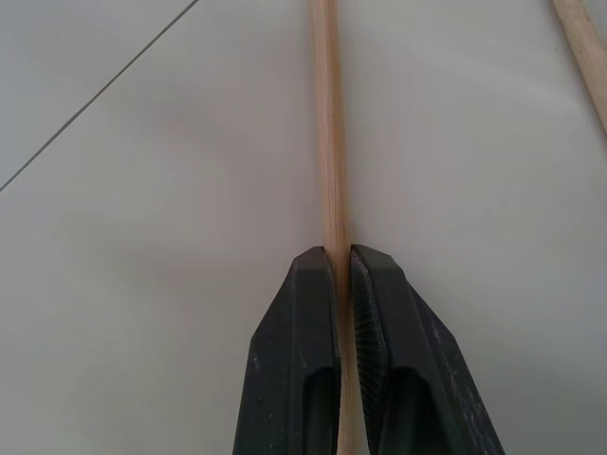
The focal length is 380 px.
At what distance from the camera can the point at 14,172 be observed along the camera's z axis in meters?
0.117

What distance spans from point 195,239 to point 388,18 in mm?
84

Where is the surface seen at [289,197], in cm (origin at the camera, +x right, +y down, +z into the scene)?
(-0.4, -0.9, 10.2)

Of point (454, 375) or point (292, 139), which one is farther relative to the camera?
point (292, 139)

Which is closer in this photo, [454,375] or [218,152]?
[454,375]

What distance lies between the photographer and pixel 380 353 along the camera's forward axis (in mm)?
64

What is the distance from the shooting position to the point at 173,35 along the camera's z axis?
0.396ft

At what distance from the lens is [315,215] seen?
0.100 meters

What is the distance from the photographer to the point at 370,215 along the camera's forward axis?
3.82 inches

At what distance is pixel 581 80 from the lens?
10.9 centimetres

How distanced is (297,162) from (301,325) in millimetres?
52

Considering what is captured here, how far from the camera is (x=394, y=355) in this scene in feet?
0.202

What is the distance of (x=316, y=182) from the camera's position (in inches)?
4.02

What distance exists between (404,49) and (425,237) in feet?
0.183

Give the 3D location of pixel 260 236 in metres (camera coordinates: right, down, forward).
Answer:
(-0.011, 0.001, 0.100)

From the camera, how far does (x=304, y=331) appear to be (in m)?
0.065

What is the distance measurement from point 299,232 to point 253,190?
0.057ft

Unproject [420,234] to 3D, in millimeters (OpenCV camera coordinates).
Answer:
(30, 1, 95)

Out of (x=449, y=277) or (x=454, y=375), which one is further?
(x=449, y=277)

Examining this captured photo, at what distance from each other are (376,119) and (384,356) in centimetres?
6.6

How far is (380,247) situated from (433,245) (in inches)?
0.53
